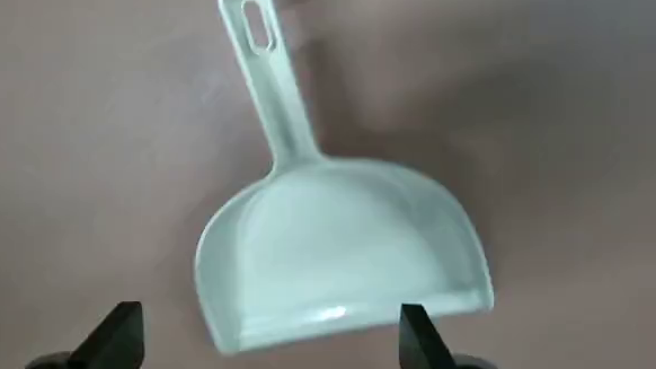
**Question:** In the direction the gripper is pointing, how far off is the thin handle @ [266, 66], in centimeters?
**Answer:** approx. 17.5cm

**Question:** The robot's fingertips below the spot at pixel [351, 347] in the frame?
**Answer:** no

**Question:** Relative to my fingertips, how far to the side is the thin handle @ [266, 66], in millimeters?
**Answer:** 17mm left

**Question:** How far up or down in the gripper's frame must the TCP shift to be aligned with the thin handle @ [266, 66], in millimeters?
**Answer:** 103mm up

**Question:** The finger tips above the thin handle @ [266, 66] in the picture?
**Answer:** no

